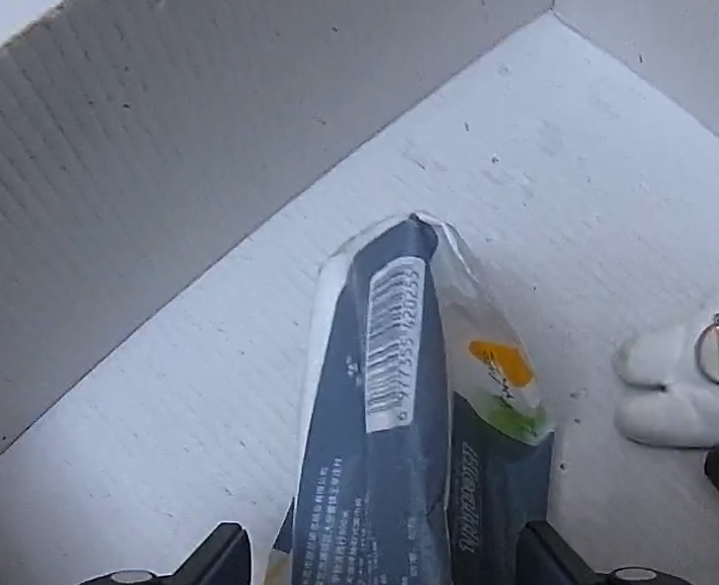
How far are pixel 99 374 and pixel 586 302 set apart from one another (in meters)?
0.14

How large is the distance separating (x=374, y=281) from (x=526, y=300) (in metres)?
0.09

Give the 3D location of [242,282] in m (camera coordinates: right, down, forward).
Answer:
(-0.035, -0.003, 0.225)

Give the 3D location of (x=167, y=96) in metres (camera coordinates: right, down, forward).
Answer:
(-0.045, -0.047, 0.172)

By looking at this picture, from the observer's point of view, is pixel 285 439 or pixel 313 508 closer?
pixel 313 508

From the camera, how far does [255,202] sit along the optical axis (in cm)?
22.3

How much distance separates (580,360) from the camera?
0.679 feet

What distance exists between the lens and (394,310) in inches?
5.51

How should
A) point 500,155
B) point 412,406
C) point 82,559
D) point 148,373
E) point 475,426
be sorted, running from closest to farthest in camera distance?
point 412,406 → point 475,426 → point 82,559 → point 148,373 → point 500,155

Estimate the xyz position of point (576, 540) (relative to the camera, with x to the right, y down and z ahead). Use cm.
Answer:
(5.7, 6.4, 18.4)

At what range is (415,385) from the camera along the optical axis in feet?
0.43

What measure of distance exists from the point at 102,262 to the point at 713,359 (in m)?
0.16

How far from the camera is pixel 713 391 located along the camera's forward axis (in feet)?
0.57

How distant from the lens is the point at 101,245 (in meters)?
0.19

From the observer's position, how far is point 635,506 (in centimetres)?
18.7

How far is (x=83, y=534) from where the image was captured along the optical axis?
0.19m

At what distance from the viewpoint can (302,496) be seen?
13.8 cm

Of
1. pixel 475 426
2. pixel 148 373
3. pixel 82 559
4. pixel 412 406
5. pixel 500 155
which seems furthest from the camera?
pixel 500 155

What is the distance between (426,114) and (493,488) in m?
0.14

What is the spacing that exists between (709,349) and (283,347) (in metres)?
0.12

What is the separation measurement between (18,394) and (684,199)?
211 mm

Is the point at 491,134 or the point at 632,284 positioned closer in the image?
the point at 632,284

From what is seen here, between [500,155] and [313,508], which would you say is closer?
[313,508]
